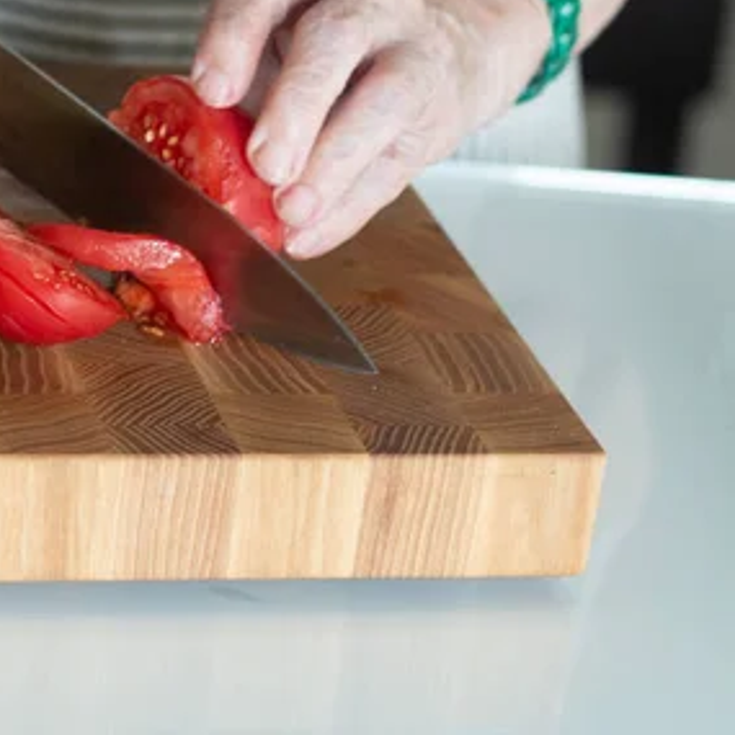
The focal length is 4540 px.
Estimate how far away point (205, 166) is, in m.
1.421
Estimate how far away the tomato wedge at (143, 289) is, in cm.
139.1
